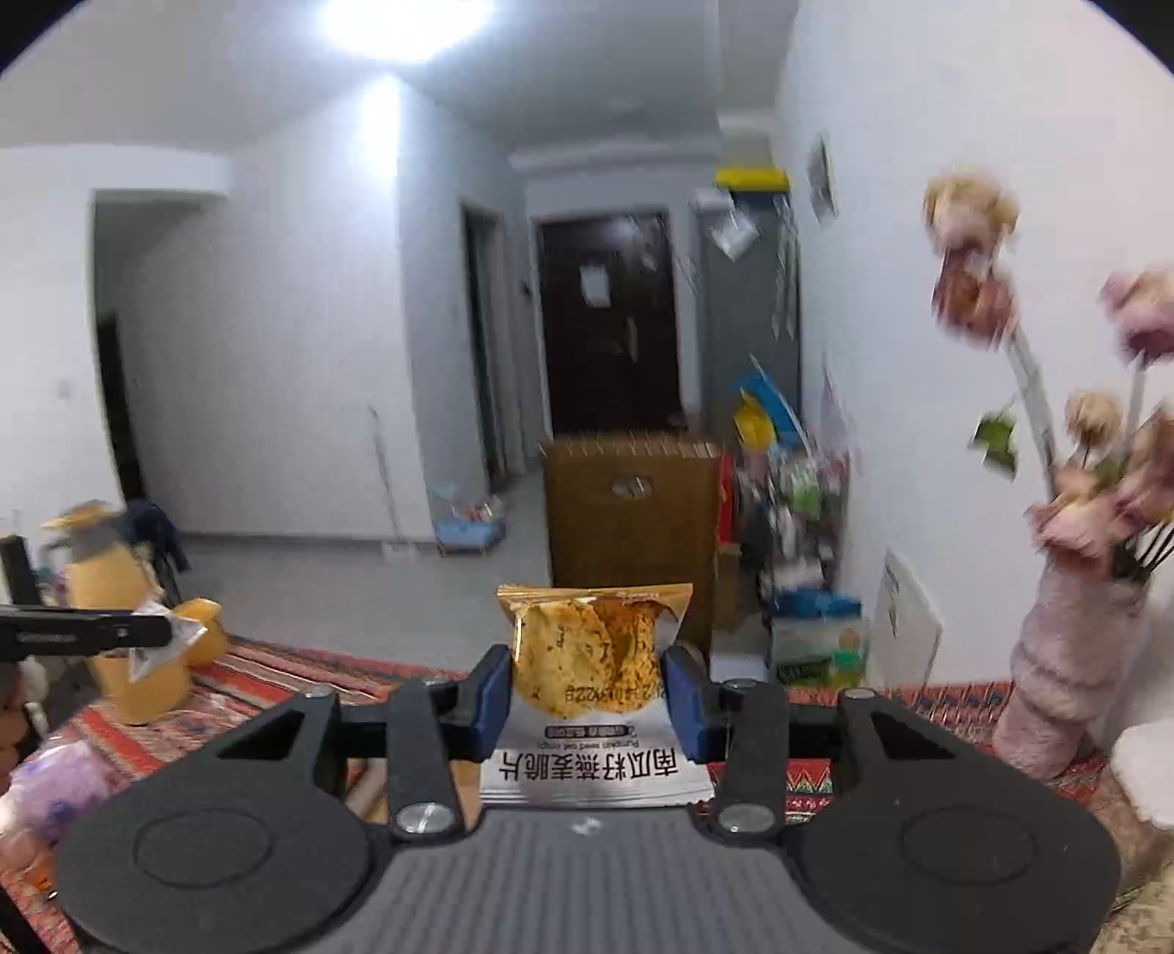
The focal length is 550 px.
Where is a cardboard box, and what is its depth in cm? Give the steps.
Pixel: (629, 505)
Endpoints: (549, 543), (715, 545)
Apparent span = sqrt((715 - 549)^2 + (545 - 543)^2) = 166 px
True span ≈ 36.7 cm
Distance = focal length * true span / apparent span = 550 * 36.7 / 166 = 121.6 cm
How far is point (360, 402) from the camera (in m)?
2.737
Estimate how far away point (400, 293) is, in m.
2.473
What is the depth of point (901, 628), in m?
1.169
